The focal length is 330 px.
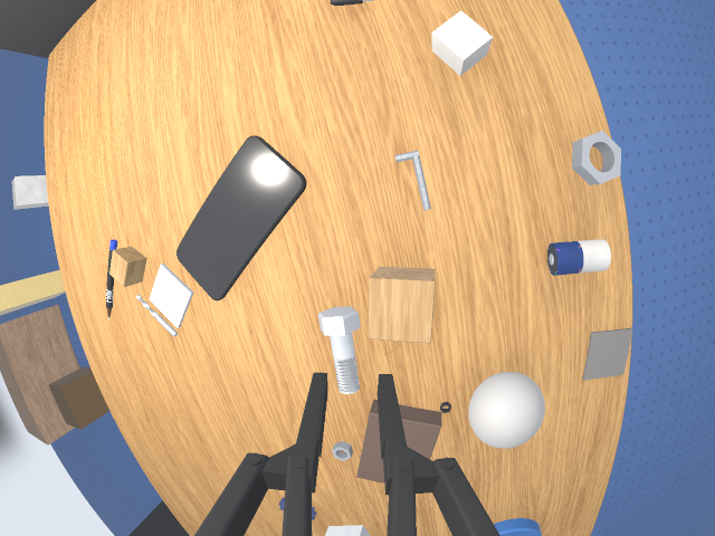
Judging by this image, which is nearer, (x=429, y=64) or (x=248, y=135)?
(x=429, y=64)

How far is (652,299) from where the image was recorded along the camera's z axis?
799mm

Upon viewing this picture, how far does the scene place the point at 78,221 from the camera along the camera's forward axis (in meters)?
0.360

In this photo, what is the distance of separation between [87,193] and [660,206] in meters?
1.455

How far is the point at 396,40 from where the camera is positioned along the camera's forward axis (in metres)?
0.232

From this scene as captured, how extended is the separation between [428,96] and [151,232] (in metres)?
0.325

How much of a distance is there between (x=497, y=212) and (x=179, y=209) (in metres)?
0.311

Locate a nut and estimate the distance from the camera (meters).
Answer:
(445, 404), 0.278 meters

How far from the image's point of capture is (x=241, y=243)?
0.289 meters

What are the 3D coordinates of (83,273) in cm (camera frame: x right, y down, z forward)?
(-41.9, 0.8, 37.5)

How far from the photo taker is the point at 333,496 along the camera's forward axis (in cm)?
34.0

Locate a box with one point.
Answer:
(416, 433)

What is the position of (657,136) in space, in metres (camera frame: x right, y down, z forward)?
(1.003, -0.439, 0.697)

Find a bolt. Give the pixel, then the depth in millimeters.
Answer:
(342, 344), 267 millimeters

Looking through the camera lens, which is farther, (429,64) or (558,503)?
(558,503)

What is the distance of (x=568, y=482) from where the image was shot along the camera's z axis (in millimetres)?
270

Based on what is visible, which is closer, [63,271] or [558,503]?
[558,503]

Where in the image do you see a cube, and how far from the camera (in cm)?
(401, 304), 22.7 cm

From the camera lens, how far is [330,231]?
0.277 m

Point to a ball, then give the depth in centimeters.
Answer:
(506, 410), 21.0 centimeters

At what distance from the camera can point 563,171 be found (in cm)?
22.3

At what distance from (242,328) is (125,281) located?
15.7 cm

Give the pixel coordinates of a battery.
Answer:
(579, 257)
